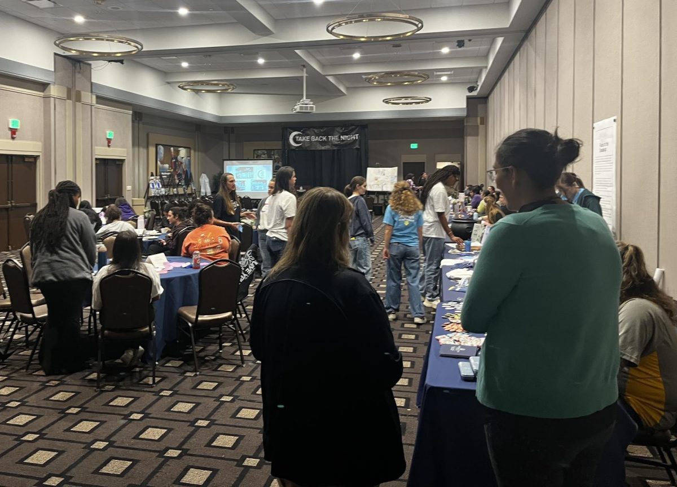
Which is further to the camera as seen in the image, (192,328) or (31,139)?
(31,139)

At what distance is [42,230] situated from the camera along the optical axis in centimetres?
425

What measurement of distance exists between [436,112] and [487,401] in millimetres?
17560

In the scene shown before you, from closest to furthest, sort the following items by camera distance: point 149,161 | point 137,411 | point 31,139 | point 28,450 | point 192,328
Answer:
point 28,450, point 137,411, point 192,328, point 31,139, point 149,161

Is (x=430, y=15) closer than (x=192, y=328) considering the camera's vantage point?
No

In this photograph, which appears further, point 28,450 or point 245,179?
point 245,179

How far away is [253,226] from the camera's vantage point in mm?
9047

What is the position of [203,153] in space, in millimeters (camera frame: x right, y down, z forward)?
(-5113, -3441, 21250)

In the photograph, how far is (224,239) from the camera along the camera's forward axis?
5.52 m

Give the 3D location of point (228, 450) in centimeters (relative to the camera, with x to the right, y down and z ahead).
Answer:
(-63, 117, 318)

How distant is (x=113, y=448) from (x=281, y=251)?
3259mm

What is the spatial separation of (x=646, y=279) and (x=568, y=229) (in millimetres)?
1339

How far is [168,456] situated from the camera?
3.10 metres

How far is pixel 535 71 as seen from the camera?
839cm

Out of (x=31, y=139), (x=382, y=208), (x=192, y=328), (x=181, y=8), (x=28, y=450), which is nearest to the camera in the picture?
(x=28, y=450)

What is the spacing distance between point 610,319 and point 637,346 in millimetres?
1046

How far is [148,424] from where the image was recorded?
139 inches

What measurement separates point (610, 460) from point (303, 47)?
9784mm

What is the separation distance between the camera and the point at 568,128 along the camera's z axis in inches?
249

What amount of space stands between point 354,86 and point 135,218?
10.5 m

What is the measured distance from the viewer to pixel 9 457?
3070 millimetres

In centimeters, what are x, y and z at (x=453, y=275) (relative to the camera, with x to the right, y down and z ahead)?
(92, 26, 446)

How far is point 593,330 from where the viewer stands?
1.44 meters
